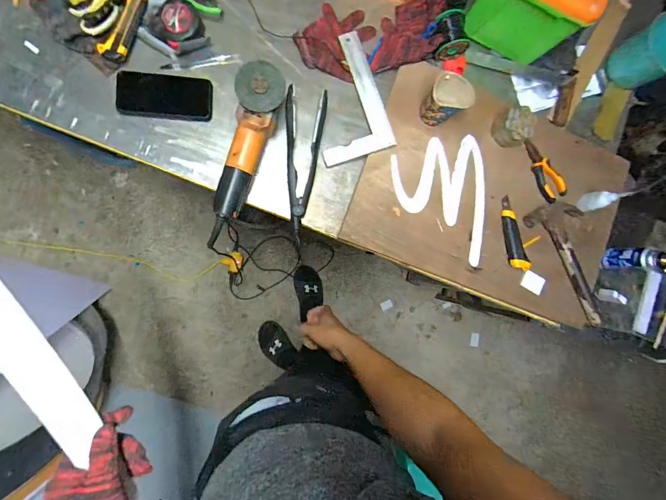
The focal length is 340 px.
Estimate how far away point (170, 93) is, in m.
0.64
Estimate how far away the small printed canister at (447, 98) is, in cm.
66.3
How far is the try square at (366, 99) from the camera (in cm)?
70.3
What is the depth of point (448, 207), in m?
0.71
